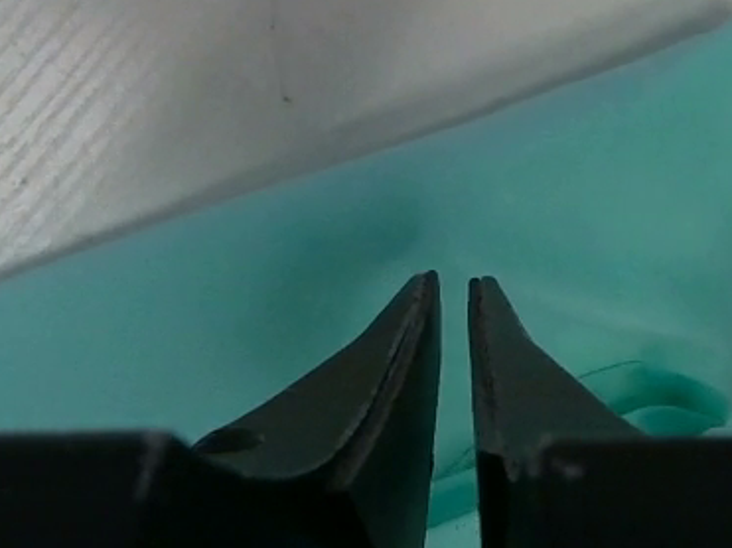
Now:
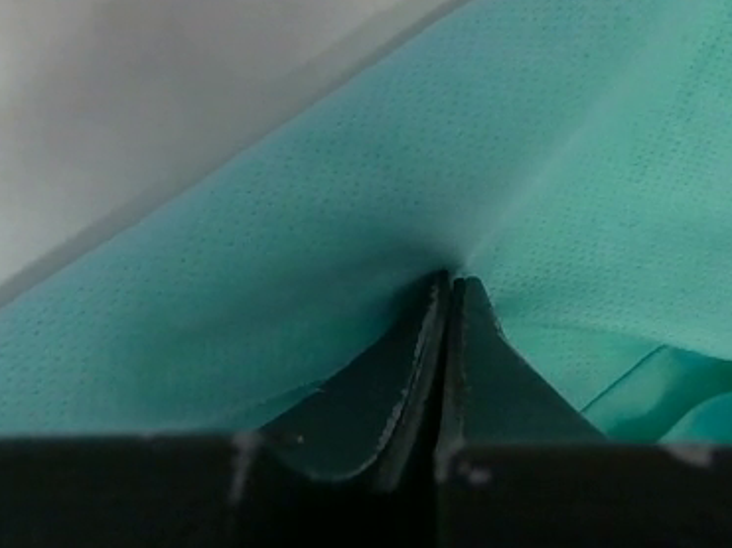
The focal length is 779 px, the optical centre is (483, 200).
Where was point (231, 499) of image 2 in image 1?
on the gripper
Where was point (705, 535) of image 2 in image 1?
on the gripper
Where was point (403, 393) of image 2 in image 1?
on the gripper
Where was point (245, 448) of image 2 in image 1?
on the gripper
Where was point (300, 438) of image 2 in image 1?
on the gripper
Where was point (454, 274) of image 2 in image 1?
moved
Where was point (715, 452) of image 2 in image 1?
on the gripper
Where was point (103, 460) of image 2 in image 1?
on the gripper
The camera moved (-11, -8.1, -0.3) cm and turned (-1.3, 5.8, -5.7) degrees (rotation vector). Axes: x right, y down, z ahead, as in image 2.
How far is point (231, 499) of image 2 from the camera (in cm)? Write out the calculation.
Same point in image 1: it moves with the camera, so can't triangulate
Depth ≈ 3.2 cm
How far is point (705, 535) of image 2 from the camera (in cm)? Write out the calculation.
Same point in image 1: it moves with the camera, so can't triangulate
Depth ≈ 3.0 cm
